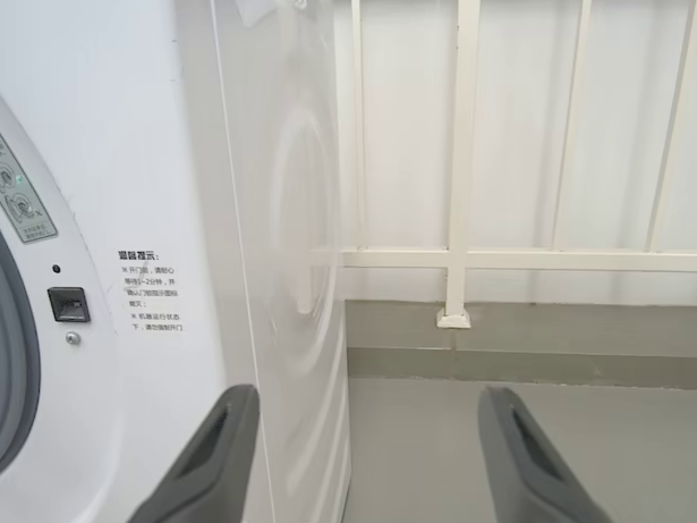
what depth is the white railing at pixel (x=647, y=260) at Approx. 1.22m.
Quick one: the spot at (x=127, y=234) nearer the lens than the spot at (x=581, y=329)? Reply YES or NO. YES.
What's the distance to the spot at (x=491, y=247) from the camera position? Approx. 1.38m.
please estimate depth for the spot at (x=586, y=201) Approx. 1.32m.
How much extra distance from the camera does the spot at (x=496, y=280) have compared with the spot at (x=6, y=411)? Approx. 1.05m.
